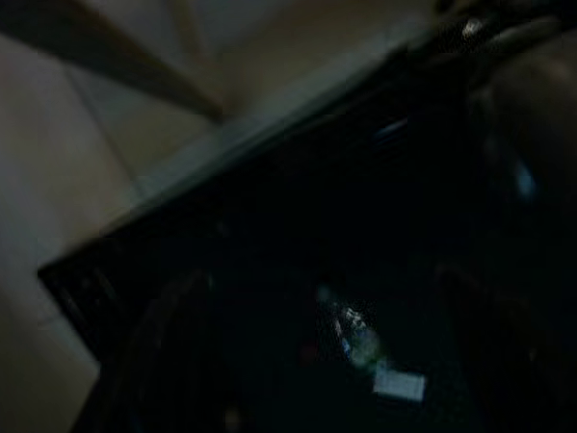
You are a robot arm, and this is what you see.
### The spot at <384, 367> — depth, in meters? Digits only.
0.554

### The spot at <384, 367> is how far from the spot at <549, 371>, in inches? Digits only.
20.9

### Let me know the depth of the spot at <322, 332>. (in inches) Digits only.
22.3

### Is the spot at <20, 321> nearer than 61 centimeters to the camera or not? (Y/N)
N

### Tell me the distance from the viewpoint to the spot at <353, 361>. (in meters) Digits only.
0.565

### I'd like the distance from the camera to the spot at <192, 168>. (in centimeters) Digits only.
68.7

